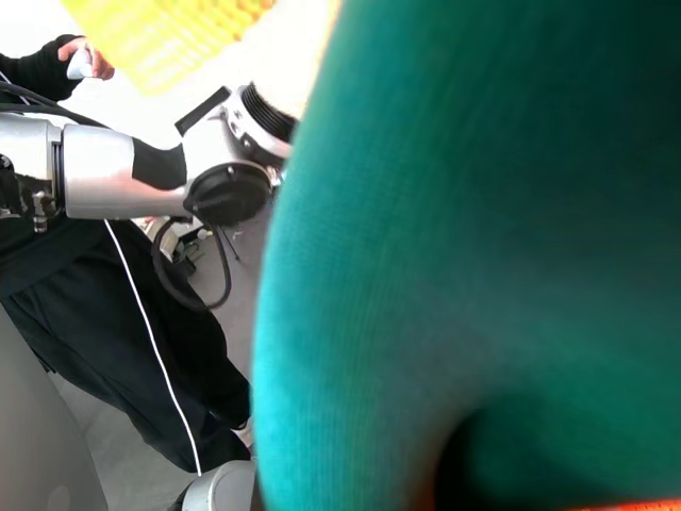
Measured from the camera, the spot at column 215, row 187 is 32.6 centimetres away.
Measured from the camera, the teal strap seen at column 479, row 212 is 5.1 centimetres away.
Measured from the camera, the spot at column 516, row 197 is 5.0 centimetres away.
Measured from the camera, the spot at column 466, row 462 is 6.8 centimetres away.
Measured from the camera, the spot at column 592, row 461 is 6.2 centimetres away.
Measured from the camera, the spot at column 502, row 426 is 6.4 centimetres away.
